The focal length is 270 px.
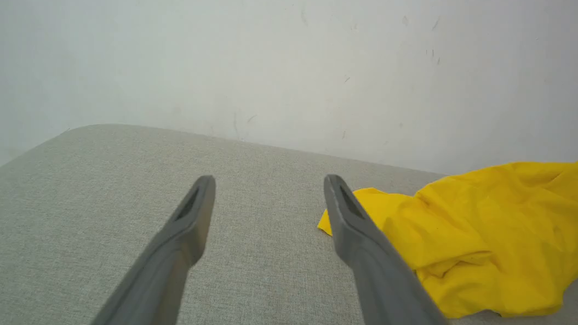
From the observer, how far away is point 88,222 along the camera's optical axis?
263mm

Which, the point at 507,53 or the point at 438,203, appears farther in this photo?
the point at 507,53

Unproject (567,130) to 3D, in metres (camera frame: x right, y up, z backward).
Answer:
(0.664, 0.075, -0.635)

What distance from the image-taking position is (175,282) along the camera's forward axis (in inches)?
2.71

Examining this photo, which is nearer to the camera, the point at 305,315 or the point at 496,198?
the point at 305,315

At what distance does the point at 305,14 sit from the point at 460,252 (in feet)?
1.56

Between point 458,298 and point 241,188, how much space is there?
0.25 m

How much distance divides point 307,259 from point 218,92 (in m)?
0.45

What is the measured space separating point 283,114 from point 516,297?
0.49 m

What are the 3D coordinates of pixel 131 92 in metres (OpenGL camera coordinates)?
(-0.367, 0.161, -0.600)

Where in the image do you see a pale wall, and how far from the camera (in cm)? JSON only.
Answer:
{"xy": [280, 35], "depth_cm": 53.7}

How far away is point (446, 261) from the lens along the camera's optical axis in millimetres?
241

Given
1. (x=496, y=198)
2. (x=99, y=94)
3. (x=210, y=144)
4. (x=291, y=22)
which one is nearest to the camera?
(x=496, y=198)

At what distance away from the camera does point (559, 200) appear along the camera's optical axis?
275 mm

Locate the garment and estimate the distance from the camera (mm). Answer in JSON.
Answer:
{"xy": [494, 239], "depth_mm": 261}

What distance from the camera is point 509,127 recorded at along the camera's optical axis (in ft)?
2.07

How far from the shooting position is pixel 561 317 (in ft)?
0.85

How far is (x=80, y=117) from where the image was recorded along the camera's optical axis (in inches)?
24.83

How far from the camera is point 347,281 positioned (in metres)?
0.25
